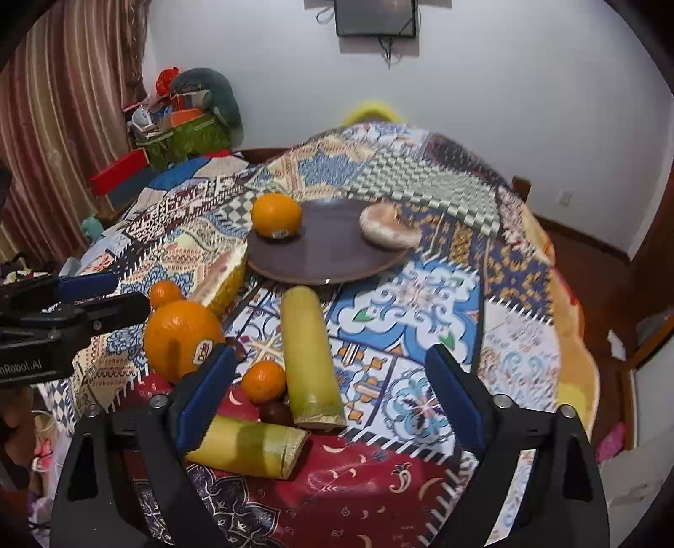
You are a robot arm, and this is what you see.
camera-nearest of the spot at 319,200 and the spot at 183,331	spot at 183,331
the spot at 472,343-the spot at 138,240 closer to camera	spot at 472,343
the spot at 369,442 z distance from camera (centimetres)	14.3
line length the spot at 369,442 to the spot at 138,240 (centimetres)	45.0
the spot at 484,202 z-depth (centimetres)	38.6
